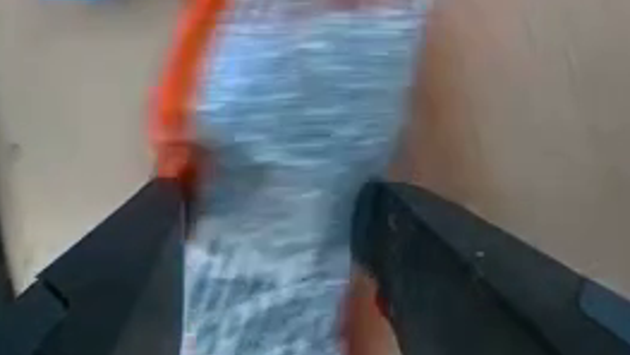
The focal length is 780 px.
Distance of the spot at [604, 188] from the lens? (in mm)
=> Approx. 102 mm.
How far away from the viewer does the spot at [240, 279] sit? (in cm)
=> Approx. 11.5 cm.
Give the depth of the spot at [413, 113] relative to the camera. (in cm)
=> Approx. 11.2 cm.
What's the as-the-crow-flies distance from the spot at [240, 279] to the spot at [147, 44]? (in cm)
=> Approx. 4.5 cm.
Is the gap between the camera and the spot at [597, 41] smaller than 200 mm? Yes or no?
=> Yes.
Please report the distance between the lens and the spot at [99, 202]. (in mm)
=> Approx. 140 mm.
